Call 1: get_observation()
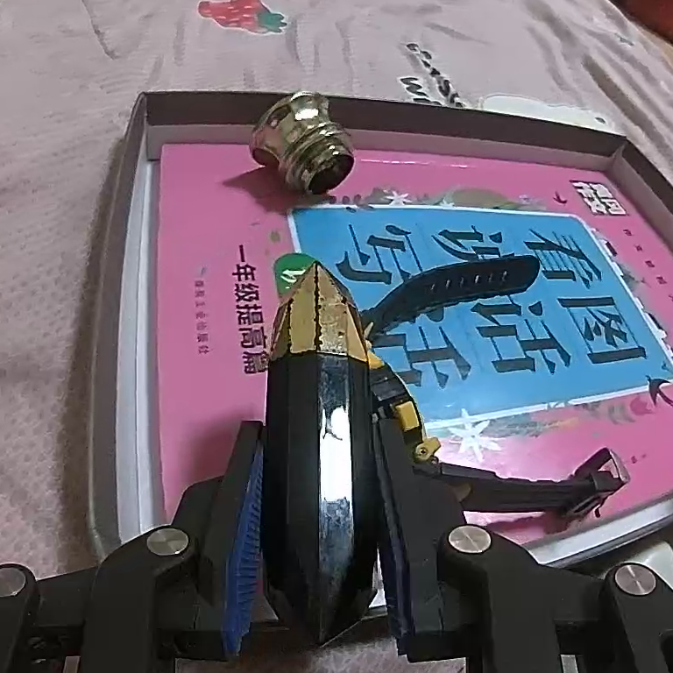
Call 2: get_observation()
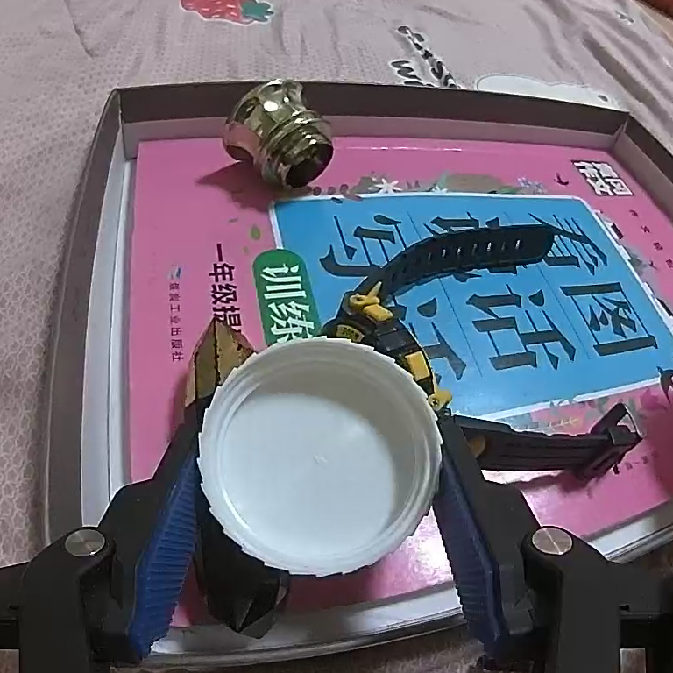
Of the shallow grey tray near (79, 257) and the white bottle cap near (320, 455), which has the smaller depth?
The white bottle cap
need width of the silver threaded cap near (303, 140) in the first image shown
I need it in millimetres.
45 mm
